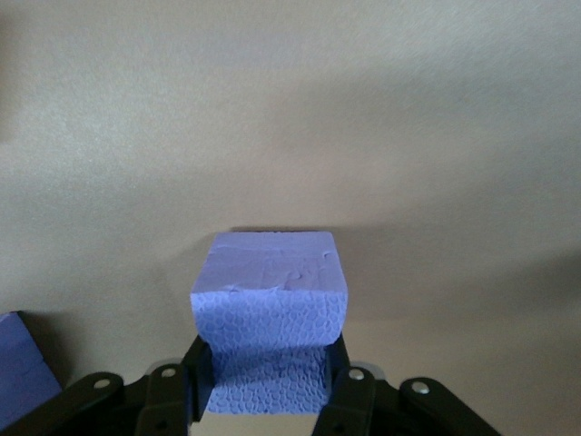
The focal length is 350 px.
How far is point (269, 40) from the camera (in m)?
0.164
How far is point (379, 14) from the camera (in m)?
0.161
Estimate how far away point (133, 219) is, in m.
0.190
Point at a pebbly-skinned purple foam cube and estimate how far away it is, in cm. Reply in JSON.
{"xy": [269, 292], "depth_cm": 12.8}
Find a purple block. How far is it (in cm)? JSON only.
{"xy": [29, 383], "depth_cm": 20.2}
